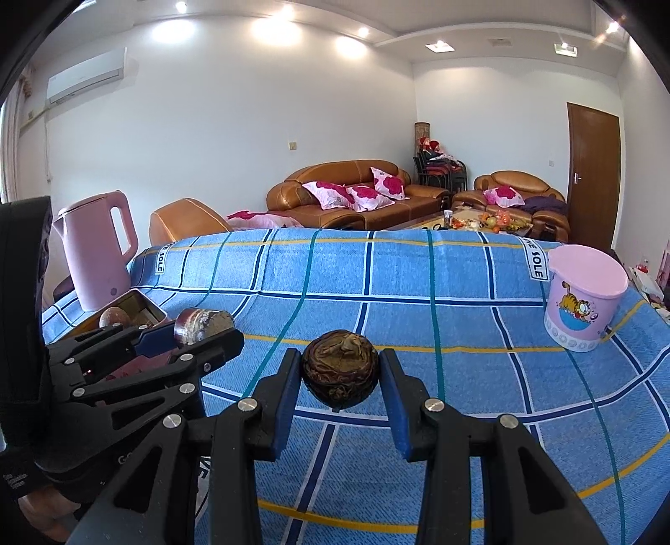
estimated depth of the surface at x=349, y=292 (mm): 313
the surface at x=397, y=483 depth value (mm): 120
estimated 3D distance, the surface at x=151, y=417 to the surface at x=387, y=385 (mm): 92
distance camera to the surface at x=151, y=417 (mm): 64
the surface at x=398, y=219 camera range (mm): 2397
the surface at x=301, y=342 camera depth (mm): 250
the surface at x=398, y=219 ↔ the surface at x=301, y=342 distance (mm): 2353
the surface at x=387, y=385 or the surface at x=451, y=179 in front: surface at x=387, y=385
